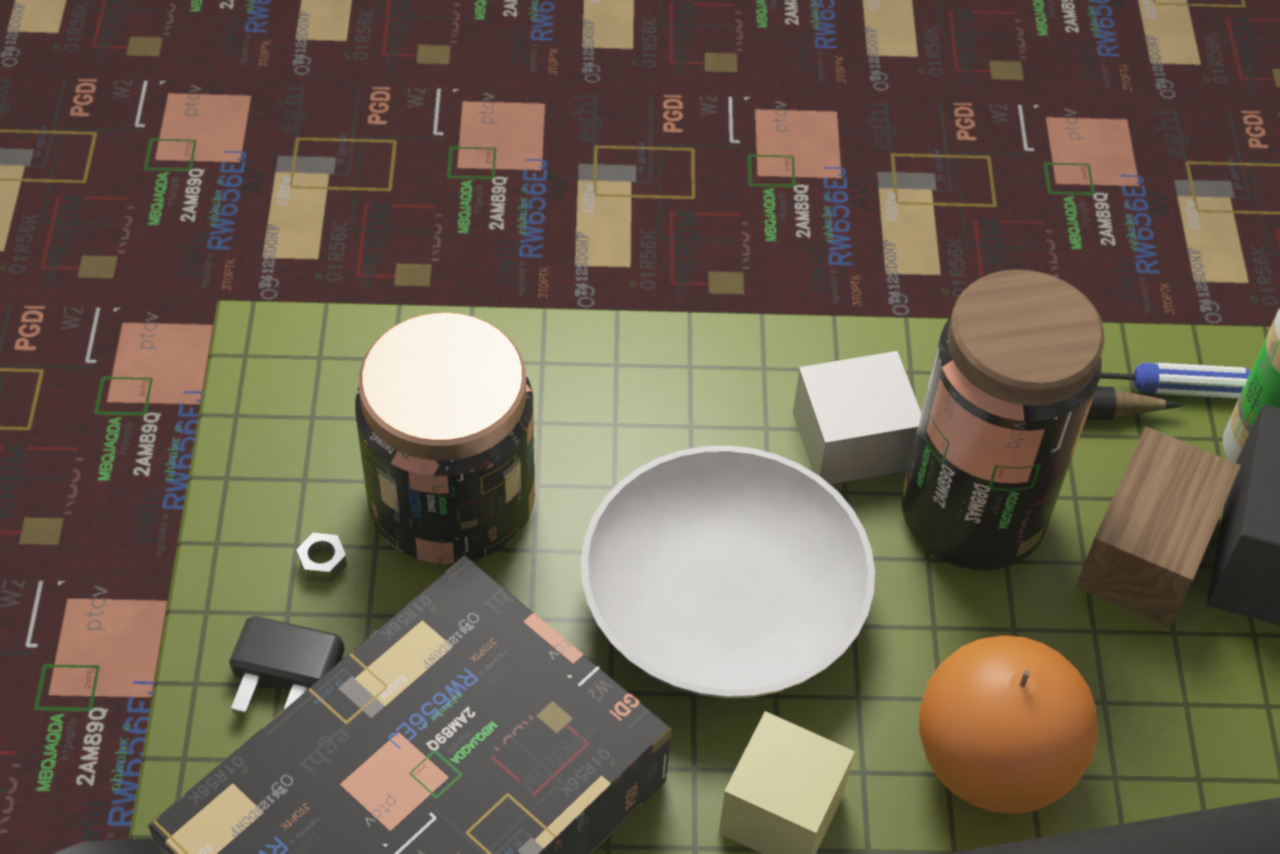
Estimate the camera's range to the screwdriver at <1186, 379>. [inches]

39.0 in

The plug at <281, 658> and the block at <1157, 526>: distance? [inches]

15.4 in

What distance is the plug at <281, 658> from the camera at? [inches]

34.8 in

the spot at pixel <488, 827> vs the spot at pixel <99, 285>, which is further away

The spot at pixel <99, 285>

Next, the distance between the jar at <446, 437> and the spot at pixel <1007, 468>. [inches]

9.4 in

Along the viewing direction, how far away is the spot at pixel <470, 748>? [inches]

32.4 in

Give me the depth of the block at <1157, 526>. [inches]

35.8 in

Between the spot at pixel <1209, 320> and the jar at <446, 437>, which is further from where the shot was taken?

The spot at pixel <1209, 320>

